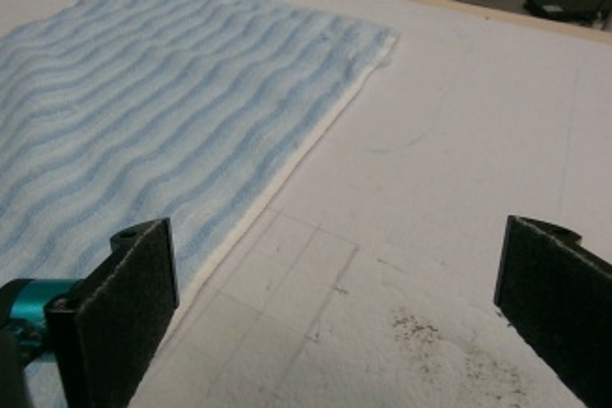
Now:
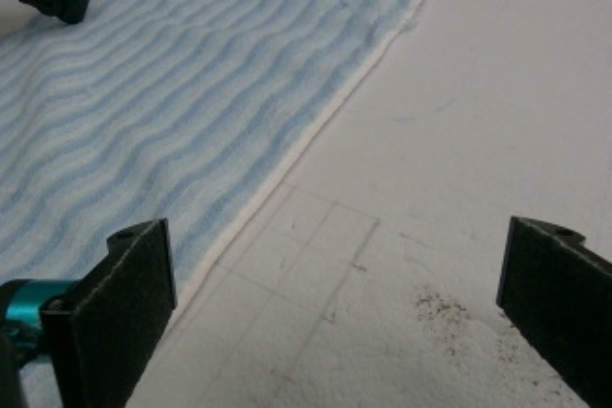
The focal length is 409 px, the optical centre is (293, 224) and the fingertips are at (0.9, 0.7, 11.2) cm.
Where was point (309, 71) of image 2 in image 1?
[292, 100]
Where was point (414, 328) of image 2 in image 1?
[392, 348]
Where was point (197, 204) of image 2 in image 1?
[186, 227]
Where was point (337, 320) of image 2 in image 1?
[321, 340]
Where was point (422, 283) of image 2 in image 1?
[398, 306]
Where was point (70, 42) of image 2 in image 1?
[52, 56]
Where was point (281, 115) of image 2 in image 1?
[266, 142]
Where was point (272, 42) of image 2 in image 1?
[256, 70]
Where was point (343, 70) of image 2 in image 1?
[324, 101]
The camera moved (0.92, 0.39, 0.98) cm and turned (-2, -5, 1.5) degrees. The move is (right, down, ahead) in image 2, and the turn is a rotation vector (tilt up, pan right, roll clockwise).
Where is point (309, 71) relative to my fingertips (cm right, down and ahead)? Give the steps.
Match in image 1: (292, 100)
Lens distortion: small
Corrected for the turn = (292, 100) rotated by (2, 5, -1.5) degrees = (324, 83)
Parallax in x = 324 - 309 = 15 px
Pixels from centre = 324 - 293 = 31 px
Depth = (focal length * move right - pixels from centre * move ahead) / parallax = (409 * 0.92 - 31 * 0.98) / 15 = (376.28 - 30.38) / 15 = 345.9 / 15 = 23.1 cm
Right of the camera = (x - centre x) * depth / focal length = (309 - 293) * 23.1 / 409 = 0.9 cm
Down from the camera = (y - centre y) * depth / focal length = (71 - 224) * 23.1 / 409 = -8.6 cm
Offset = (right, down, depth) - fingertips = (0.9, -8.6, 23.1) - (0.9, 0.7, 11.2) = (0.0, -9.3, 11.9) cm
Between the fingers? no
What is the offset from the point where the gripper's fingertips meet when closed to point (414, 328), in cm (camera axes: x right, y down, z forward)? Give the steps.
Match in image 1: (392, 348)
Lens distortion: small
Corrected for the turn = (392, 348) rotated by (2, 5, -1.5) degrees = (433, 332)
Parallax in x = 433 - 414 = 19 px
Pixels from centre = 433 - 293 = 140 px
Depth = (focal length * move right - pixels from centre * move ahead) / parallax = (409 * 0.92 - 140 * 0.98) / 19 = (376.28 - 137.2) / 19 = 239.08 / 19 = 12.6 cm
Right of the camera = (x - centre x) * depth / focal length = (414 - 293) * 12.6 / 409 = 3.7 cm
Down from the camera = (y - centre y) * depth / focal length = (328 - 224) * 12.6 / 409 = 3.2 cm
Offset = (right, down, depth) - fingertips = (3.7, 3.2, 12.6) - (0.9, 0.7, 11.2) = (2.8, 2.5, 1.4) cm
Between the fingers? no
